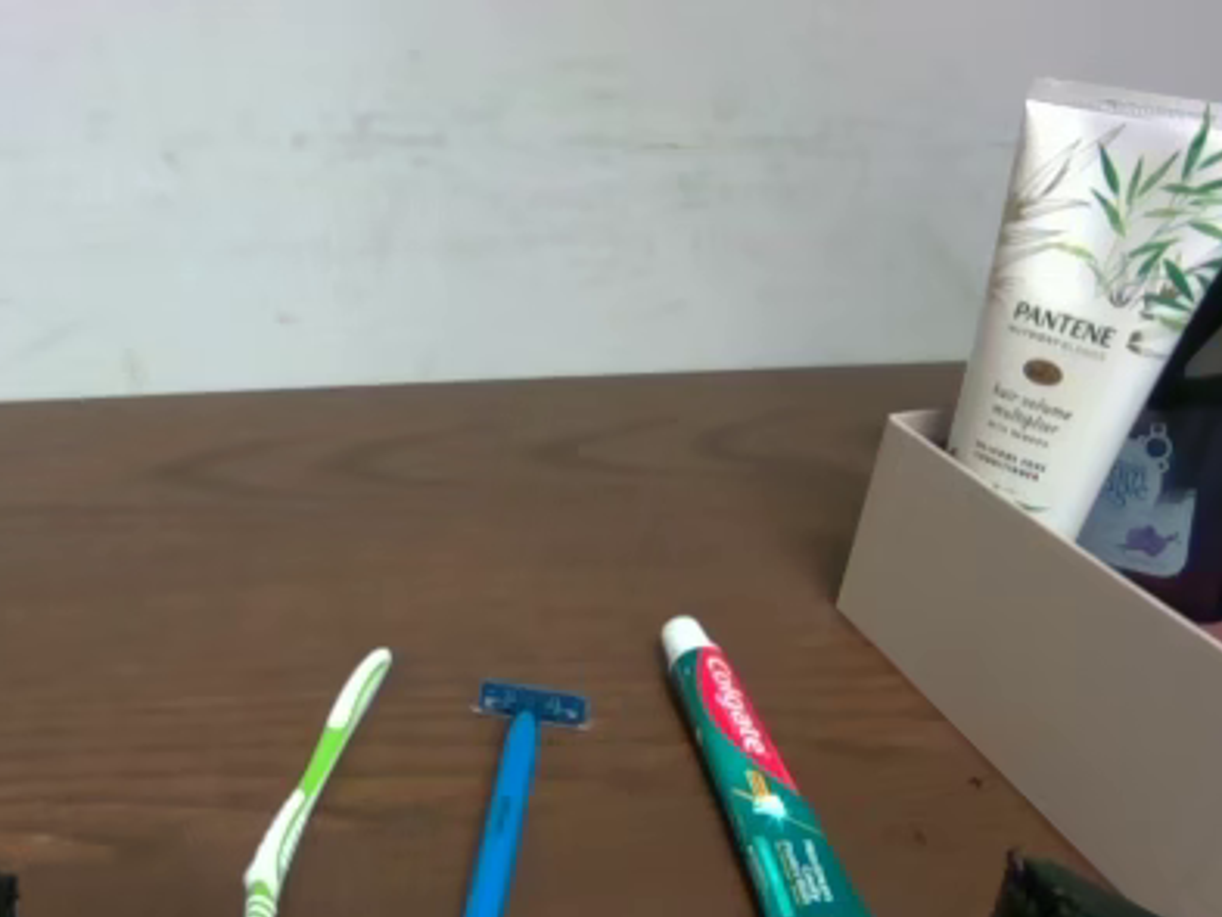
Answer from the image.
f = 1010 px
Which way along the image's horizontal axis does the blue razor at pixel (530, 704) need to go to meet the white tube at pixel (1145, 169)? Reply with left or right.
right
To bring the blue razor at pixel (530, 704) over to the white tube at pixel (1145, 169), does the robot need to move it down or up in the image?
up
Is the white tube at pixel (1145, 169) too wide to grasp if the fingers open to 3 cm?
yes
